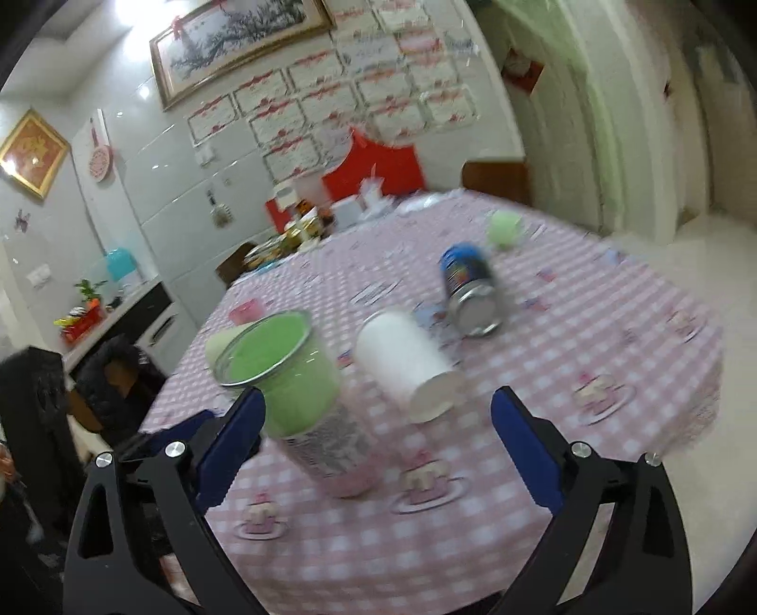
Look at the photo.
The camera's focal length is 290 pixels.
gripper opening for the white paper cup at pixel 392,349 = 58 mm
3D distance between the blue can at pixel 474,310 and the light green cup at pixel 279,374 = 200 mm
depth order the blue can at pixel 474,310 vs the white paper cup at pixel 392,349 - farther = The blue can
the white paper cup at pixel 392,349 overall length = 106 mm
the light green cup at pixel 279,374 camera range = 132 mm
